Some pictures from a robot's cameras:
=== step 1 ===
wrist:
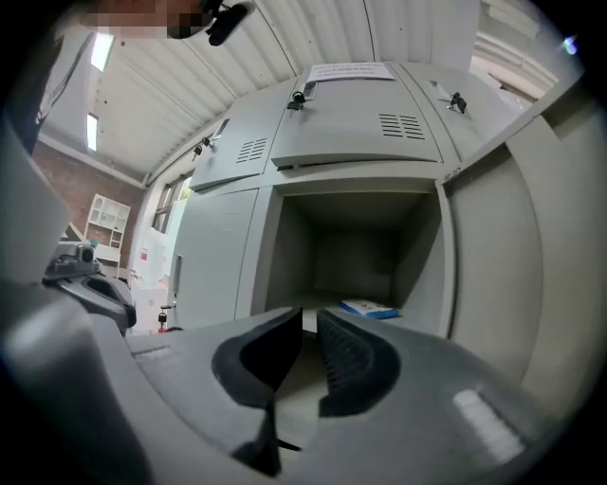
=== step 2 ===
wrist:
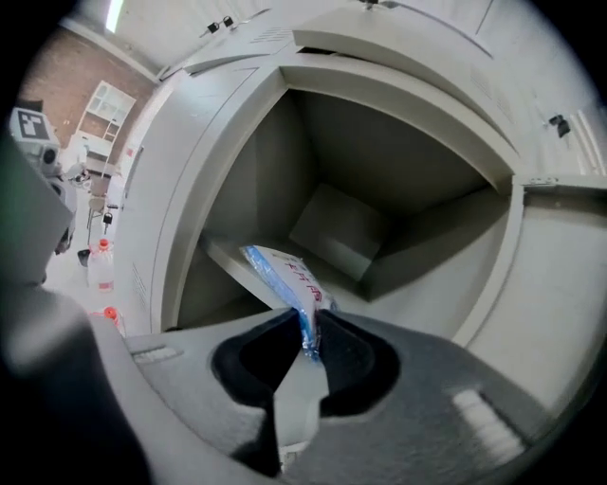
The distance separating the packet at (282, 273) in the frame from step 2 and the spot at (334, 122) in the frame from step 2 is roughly twenty-two centimetres.
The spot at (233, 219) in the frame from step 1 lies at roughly twenty-five centimetres from the camera.
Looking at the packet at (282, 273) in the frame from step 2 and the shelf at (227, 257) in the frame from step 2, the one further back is the shelf.
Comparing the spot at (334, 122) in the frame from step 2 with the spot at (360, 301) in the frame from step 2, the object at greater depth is the spot at (360, 301) in the frame from step 2.
